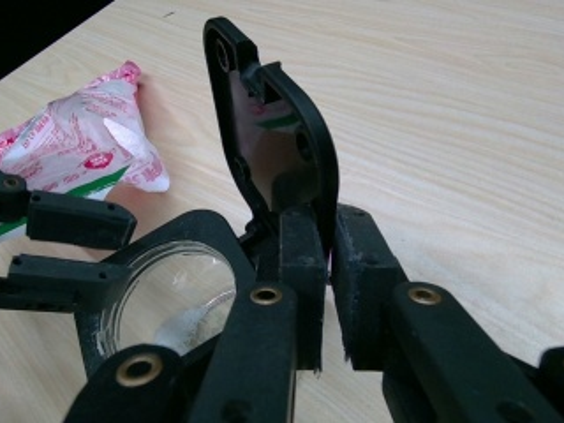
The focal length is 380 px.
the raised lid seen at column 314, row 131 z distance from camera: 7.1 cm
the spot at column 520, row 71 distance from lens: 29.8 cm
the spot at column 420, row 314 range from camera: 6.3 cm
